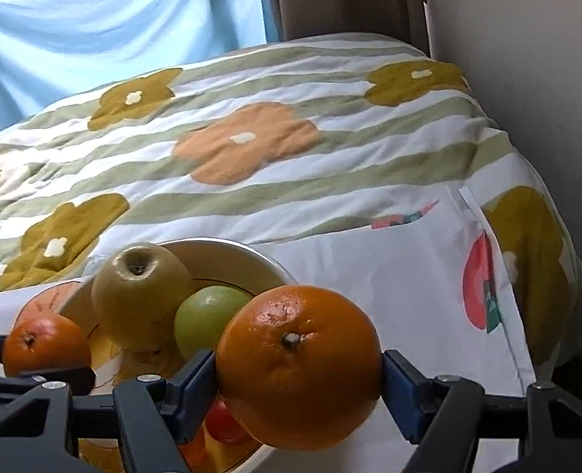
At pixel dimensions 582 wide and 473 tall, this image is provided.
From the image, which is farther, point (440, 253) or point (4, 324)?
point (4, 324)

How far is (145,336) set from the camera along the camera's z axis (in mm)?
262

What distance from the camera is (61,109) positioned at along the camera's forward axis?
1.161 metres

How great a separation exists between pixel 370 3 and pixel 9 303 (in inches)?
52.41

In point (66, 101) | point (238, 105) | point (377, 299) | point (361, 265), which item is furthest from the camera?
point (66, 101)

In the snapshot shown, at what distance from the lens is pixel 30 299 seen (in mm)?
354

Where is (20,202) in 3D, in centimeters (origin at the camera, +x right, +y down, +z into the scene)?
(-63.1, -8.5, 87.4)

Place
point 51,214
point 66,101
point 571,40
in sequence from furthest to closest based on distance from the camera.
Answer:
point 66,101
point 51,214
point 571,40

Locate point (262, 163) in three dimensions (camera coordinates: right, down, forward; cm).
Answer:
(-5.0, -13.2, 77.5)

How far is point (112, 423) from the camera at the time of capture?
0.277 ft

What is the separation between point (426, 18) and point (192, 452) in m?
1.399

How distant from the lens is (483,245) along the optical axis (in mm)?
274

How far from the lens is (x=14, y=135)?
3.644 feet

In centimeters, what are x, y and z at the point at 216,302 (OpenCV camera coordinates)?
(-4.2, 3.7, 24.5)

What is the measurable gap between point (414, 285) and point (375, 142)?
50.2cm

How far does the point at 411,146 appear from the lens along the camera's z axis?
71.2cm

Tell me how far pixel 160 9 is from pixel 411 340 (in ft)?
4.870

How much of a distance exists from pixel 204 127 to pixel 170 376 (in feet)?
2.371

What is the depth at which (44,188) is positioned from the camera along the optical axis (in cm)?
89.6

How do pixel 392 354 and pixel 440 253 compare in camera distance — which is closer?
pixel 392 354

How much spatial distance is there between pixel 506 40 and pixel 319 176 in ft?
1.942

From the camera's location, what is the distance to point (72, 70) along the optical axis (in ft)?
4.609

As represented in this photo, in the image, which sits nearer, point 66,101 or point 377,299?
point 377,299
